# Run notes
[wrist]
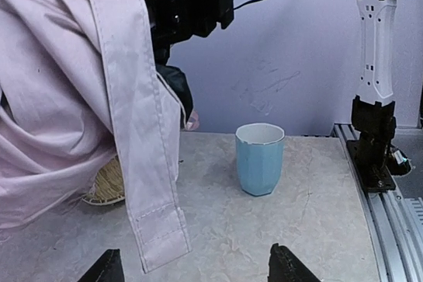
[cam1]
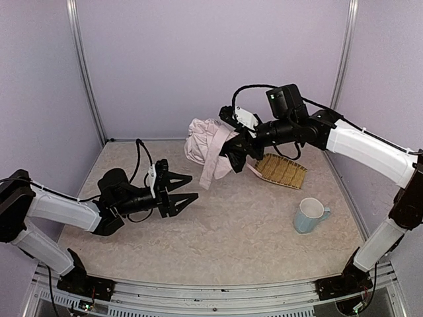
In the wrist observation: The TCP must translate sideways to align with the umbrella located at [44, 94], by 0.060 metres to the left.
